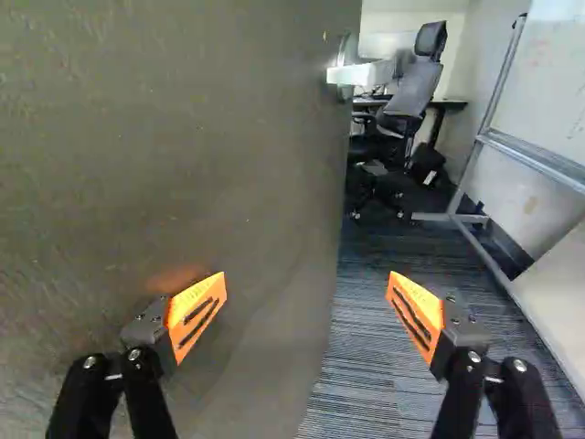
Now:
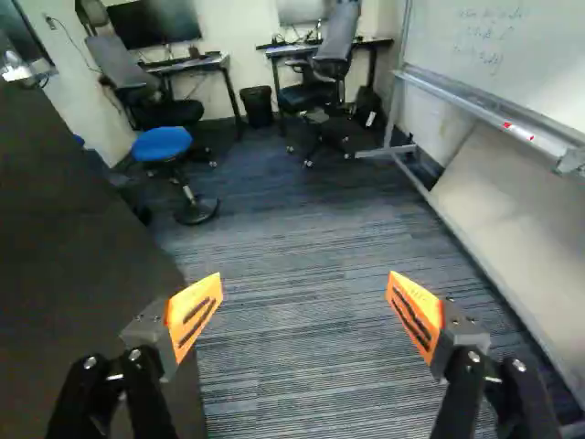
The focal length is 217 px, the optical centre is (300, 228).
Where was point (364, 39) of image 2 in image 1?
[434, 99]
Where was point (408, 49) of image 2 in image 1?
[496, 115]
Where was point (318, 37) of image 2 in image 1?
[384, 92]
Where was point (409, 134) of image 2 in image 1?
[479, 203]
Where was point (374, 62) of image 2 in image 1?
[440, 122]
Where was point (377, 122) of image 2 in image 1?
[438, 181]
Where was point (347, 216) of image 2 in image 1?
hidden
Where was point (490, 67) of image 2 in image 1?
out of view
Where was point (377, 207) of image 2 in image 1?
[439, 287]
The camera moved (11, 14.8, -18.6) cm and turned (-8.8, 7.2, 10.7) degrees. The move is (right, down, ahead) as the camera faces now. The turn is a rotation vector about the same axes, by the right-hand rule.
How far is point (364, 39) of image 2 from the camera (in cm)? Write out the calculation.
In image 1: (434, 99)
Lens distortion: small
Without the rotation = (434, 99) rotated by (8.8, -7.2, -10.7) degrees = (382, 37)
Disparity in x = 382 − 364 = 18 px
Pixels from centre = 382 − 300 = 82 px
Depth = (focal length × move right − pixels from centre × move ahead) ÷ disparity = (217 × 11 − 82 × (-18.6)) ÷ 18 = (2387 − (-1525.2)) ÷ 18 = 3912.2 ÷ 18 = 217.3 cm
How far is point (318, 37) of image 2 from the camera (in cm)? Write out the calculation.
In image 1: (384, 92)
Lens distortion: small
Without the rotation = (384, 92) rotated by (8.8, -7.2, -10.7) degrees = (331, 34)
Disparity in x = 331 − 318 = 13 px
Pixels from centre = 331 − 300 = 31 px
Depth = (focal length × move right − pixels from centre × move ahead) ÷ disparity = (217 × 11 − 31 × (-18.6)) ÷ 13 = (2387 − (-576.6)) ÷ 13 = 2963.6 ÷ 13 = 228.0 cm
